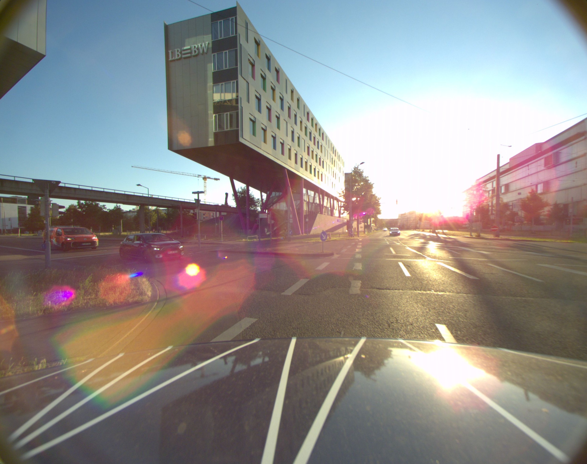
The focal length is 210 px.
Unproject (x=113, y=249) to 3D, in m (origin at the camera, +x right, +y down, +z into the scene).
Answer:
(-15.71, 1.32, 17.86)

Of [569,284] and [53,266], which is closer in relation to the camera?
[569,284]

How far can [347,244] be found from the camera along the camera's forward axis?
1956 centimetres

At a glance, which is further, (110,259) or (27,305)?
(110,259)

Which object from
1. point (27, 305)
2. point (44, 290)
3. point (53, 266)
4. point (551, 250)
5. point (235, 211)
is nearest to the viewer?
point (27, 305)

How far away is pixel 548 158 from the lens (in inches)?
2300

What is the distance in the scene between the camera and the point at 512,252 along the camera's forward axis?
1104cm

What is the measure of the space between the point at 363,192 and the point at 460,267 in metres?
34.4

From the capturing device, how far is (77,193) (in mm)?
27469

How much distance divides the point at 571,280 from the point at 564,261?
3.92 m

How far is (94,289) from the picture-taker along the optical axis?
5722 millimetres

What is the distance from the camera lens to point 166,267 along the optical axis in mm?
9446

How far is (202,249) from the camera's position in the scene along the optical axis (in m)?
17.1

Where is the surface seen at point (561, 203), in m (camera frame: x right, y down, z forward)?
(70.27, -8.14, 54.24)

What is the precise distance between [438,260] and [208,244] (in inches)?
893

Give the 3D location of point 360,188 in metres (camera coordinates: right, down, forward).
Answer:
(12.95, -9.05, 40.72)

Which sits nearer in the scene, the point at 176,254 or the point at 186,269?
the point at 186,269

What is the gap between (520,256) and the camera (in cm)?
960

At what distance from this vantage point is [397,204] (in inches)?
1223

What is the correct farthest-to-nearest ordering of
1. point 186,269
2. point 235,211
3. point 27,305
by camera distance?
point 235,211
point 186,269
point 27,305

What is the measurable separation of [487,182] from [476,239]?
7.40 metres

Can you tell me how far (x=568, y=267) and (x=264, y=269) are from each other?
10.9 metres

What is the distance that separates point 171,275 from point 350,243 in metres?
16.1
